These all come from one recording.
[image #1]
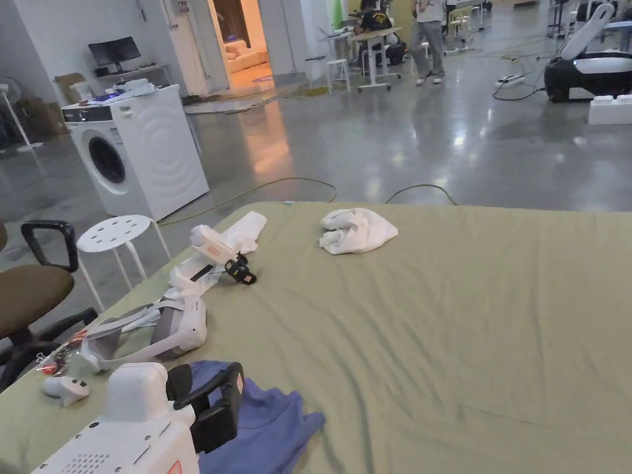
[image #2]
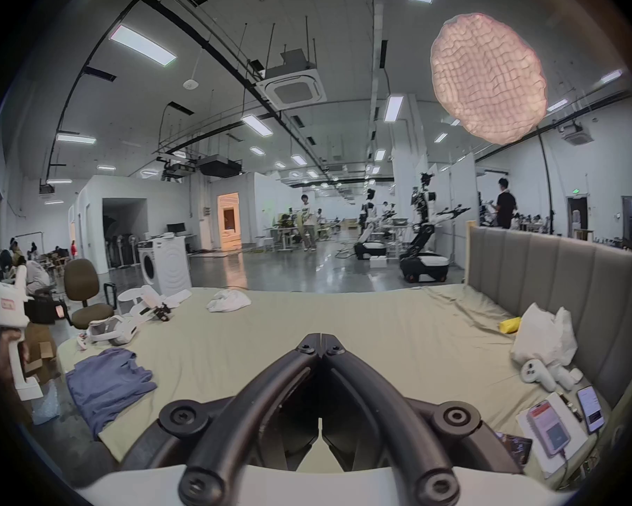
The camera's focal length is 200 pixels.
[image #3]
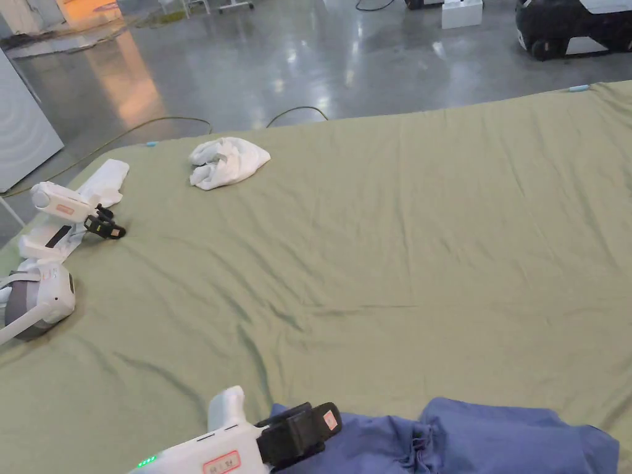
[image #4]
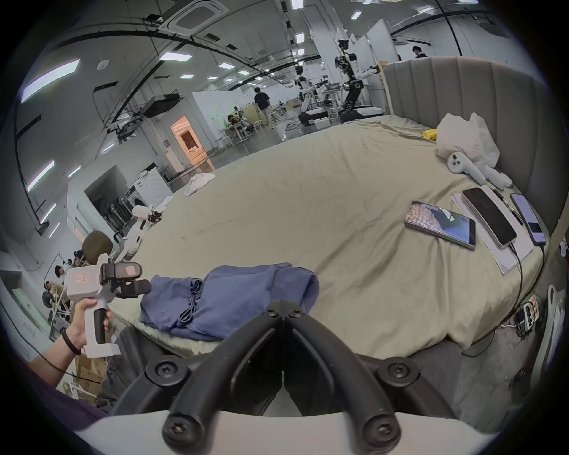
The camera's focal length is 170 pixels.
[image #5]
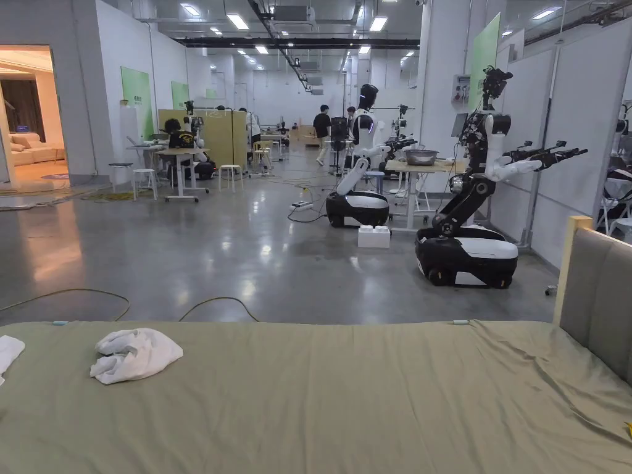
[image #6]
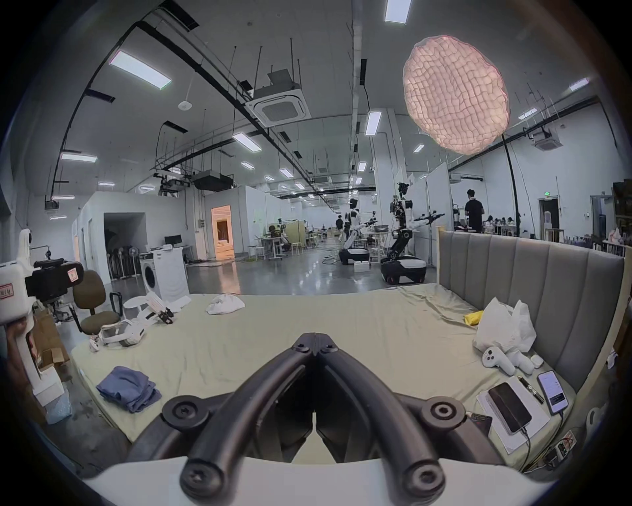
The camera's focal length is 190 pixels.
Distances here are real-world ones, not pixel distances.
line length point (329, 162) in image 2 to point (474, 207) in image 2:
7.0 meters
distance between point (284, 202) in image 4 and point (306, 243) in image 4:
0.2 meters
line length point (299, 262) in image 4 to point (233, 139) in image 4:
6.7 meters
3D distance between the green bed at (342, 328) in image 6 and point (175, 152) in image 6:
9.1 meters
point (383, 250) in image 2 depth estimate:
4.0 meters
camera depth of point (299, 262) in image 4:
0.3 meters
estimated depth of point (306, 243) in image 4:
0.3 meters
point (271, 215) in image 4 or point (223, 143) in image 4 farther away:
Point (223, 143) in image 4
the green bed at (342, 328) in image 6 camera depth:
0.7 meters
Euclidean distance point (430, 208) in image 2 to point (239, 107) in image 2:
6.4 meters
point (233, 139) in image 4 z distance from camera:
5.7 meters
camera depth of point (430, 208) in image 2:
2.3 meters
